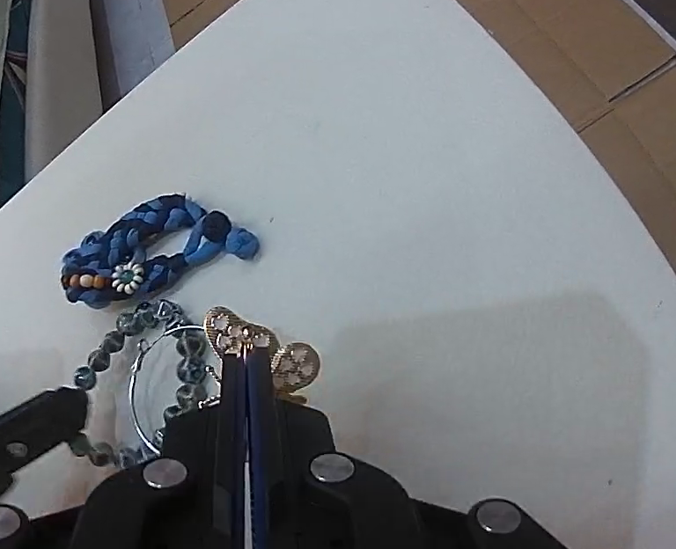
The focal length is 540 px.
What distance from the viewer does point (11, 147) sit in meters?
0.617

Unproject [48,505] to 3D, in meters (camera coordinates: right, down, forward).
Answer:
(-0.127, 0.111, 0.209)

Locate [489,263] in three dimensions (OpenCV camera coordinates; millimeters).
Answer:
(46, -3, 159)

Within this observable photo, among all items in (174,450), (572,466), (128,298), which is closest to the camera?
(174,450)

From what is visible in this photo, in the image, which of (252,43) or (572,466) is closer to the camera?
(572,466)

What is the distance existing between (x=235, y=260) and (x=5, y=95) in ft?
2.227

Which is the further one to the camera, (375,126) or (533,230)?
(375,126)

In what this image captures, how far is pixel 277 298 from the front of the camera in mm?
190

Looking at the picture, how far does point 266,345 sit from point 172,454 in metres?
0.051

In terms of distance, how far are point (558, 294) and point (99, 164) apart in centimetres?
23.0

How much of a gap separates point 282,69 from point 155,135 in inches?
2.91

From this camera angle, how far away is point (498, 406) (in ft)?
0.479

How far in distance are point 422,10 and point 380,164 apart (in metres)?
0.070

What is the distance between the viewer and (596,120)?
0.604m

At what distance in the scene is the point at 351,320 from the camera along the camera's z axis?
0.574 feet

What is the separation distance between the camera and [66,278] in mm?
210

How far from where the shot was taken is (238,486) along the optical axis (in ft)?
0.274

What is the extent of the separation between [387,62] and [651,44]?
1.983 ft

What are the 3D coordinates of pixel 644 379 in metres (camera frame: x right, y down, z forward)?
(0.084, 0.029, 0.128)

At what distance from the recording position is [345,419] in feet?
0.544

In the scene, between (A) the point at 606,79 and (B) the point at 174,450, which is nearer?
(B) the point at 174,450

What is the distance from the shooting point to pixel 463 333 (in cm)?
15.7

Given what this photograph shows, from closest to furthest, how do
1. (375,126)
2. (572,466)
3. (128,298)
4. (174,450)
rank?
1. (174,450)
2. (572,466)
3. (375,126)
4. (128,298)
